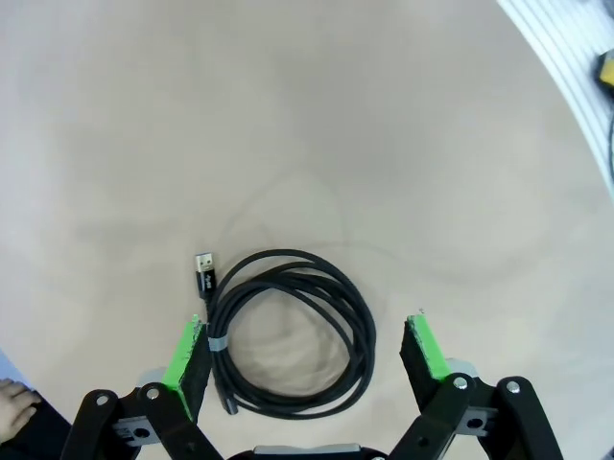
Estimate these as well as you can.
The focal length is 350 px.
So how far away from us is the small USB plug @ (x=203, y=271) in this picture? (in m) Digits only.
0.247
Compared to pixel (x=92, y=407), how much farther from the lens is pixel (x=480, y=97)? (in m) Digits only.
0.159
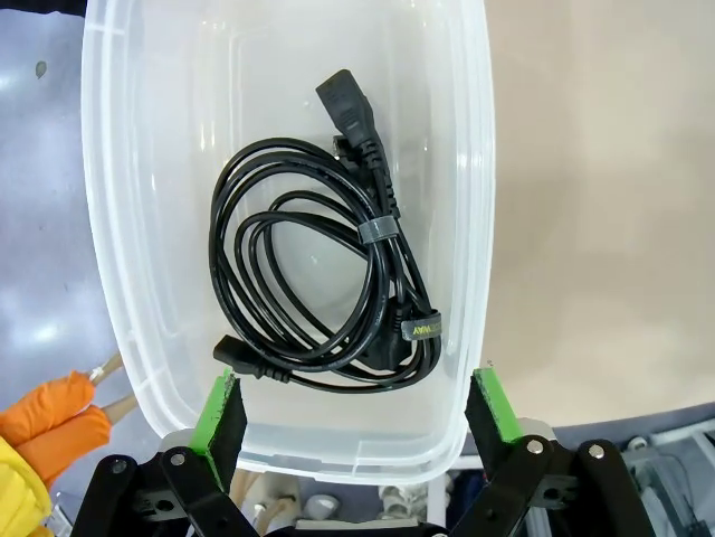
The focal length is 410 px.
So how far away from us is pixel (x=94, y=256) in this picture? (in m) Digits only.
1.402
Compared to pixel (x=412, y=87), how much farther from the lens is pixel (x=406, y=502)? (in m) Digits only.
1.110
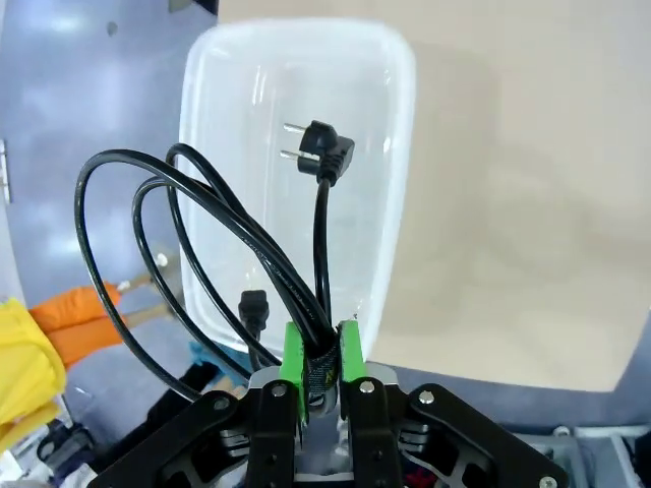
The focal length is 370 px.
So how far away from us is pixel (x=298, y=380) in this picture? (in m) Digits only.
0.111
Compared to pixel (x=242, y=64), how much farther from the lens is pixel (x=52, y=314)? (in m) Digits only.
0.801
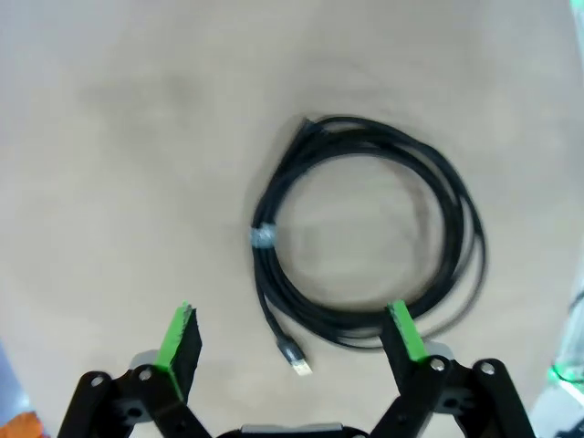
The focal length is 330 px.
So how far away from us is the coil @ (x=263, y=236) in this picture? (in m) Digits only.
0.194
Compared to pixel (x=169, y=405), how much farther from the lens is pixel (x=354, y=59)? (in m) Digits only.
0.110
